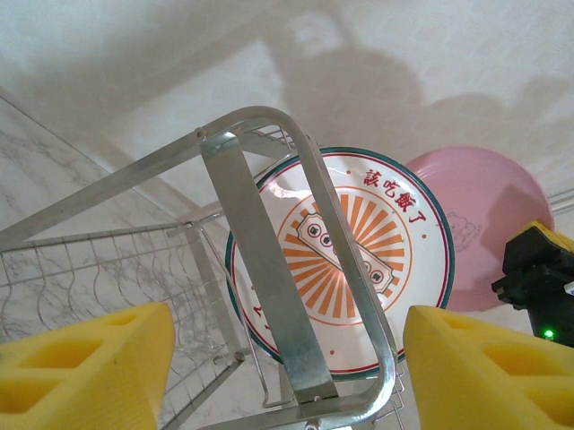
depth to the medallion plate located at (307, 279):
28 centimetres
the point at (560, 26) camera distance:
46 centimetres
est. distance the medallion plate located at (307, 279) to the point at (329, 131):
35 centimetres
distance to the point at (513, 286) minus distance to the point at (238, 116):
12 centimetres
closer: the point at (329, 131) or the point at (462, 376):
the point at (462, 376)
